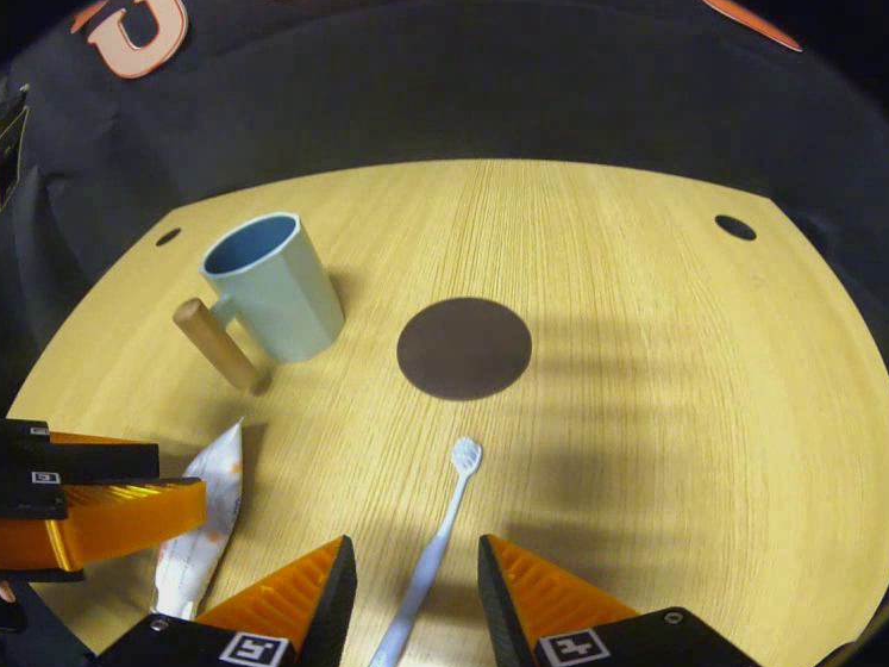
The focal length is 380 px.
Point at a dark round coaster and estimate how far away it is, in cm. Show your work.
Position in the image: (462, 346)
Opposite edges: (398, 348), (531, 348)
Span in the image = 531 − 398 = 133 px
Physical span ≈ 9.6 cm
Distance from the camera = focal length × physical span / span in the image = 380 × 9.6 / 133 = 27.4 cm
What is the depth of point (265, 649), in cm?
6.5
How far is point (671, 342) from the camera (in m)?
0.24
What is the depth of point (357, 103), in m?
0.38
